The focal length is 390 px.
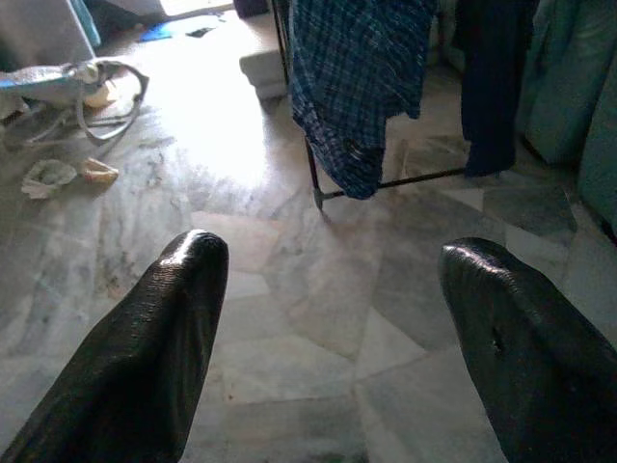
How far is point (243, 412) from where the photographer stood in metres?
0.692

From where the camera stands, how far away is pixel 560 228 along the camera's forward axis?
35.07 inches

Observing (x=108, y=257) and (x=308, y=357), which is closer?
(x=308, y=357)

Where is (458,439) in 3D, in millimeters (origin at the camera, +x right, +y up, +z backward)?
(243, -341, -626)

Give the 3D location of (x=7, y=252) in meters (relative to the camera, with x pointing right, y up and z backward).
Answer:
(-0.821, -0.060, -1.049)

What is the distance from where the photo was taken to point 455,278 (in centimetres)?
9.3

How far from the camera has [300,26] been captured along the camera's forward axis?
0.434 metres

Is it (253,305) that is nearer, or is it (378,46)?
(378,46)

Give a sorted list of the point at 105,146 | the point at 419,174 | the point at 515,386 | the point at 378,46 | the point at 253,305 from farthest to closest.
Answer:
the point at 105,146
the point at 419,174
the point at 253,305
the point at 378,46
the point at 515,386

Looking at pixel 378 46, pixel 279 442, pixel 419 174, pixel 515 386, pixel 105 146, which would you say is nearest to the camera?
pixel 515 386

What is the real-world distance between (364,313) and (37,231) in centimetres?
94.9

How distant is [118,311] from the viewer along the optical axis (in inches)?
2.50

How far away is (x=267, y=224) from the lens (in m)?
1.006

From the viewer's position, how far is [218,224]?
1027 mm

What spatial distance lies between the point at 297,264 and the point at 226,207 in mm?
297

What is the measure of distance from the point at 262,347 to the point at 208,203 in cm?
48.3

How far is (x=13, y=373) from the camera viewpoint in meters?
0.795

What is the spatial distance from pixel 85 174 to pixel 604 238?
145.5 cm

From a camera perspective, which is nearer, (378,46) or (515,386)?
(515,386)

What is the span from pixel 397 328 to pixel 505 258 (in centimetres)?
73.5

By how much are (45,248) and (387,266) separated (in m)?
0.902

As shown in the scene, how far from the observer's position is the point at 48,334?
85.0 cm

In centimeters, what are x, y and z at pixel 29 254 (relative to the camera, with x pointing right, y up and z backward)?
(-75.1, -6.4, -103.5)
